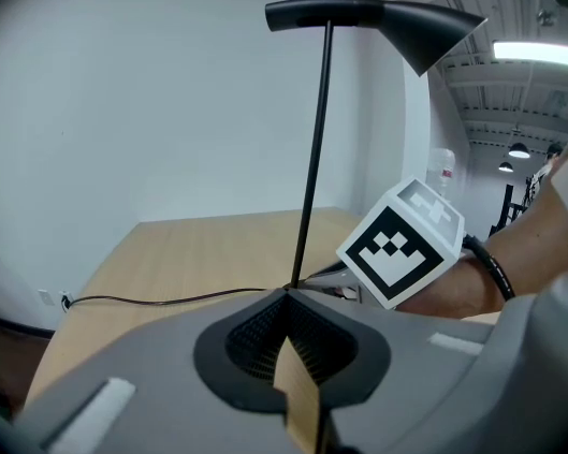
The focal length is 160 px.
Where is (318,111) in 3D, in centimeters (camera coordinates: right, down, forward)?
(3.9, -13.1, 15.5)

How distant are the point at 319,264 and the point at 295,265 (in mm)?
158

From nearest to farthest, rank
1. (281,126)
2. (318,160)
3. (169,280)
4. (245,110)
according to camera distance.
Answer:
(318,160) → (169,280) → (245,110) → (281,126)

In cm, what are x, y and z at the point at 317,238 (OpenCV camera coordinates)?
(10.3, 3.8, 49.9)

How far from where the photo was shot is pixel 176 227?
0.526m

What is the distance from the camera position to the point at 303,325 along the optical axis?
8.8 centimetres

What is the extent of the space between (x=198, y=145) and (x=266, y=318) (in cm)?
65.7

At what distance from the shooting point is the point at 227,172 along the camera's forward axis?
61.7 cm

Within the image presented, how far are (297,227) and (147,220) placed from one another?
60.2 centimetres

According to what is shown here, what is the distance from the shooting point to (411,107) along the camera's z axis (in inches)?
26.66

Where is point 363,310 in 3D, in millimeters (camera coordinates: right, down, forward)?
(40, 43, 74)

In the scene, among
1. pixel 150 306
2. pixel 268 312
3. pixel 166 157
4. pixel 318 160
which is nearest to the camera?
pixel 268 312

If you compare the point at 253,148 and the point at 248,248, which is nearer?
the point at 248,248

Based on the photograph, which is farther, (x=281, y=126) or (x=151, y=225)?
(x=281, y=126)

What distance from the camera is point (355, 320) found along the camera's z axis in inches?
2.60

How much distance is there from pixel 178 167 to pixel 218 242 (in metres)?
0.349

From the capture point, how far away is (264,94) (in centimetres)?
55.6

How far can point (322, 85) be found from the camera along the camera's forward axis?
141 millimetres

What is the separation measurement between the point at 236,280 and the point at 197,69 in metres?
0.750

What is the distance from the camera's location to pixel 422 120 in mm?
766

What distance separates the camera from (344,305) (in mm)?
85

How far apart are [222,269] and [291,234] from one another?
0.256m

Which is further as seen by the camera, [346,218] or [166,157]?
[346,218]
